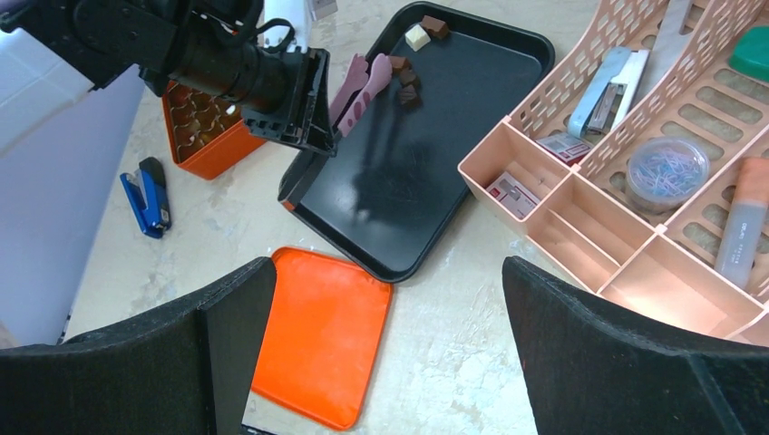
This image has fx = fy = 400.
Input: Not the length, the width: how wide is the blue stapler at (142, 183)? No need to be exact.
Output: 6 centimetres
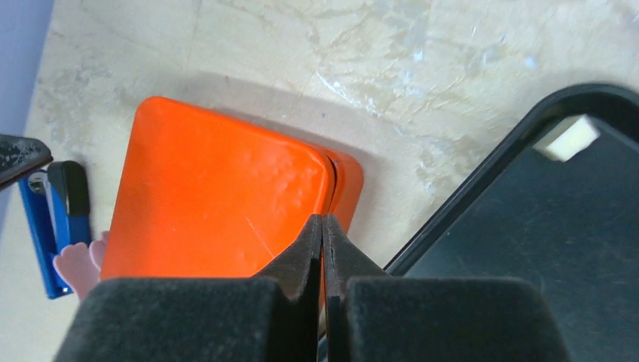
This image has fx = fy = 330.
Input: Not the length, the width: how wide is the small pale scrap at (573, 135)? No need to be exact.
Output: 2 centimetres
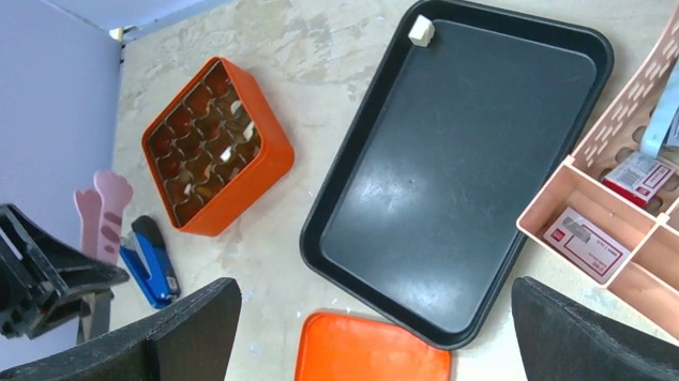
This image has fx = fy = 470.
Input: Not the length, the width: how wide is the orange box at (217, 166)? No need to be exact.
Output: 20 centimetres
